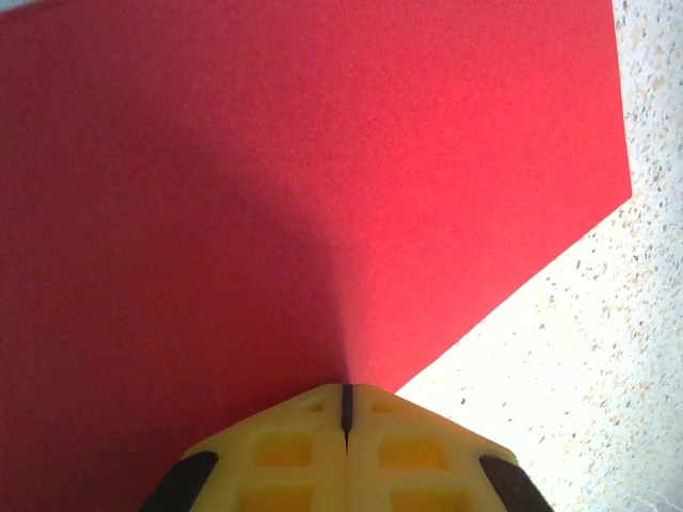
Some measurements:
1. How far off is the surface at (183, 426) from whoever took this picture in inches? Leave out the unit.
3.0
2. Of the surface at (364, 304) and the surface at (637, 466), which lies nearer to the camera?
surface at (364, 304)
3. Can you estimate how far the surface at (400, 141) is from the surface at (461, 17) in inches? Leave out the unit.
1.2
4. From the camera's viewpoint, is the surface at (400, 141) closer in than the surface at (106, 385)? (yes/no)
No
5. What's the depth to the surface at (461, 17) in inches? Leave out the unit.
3.4
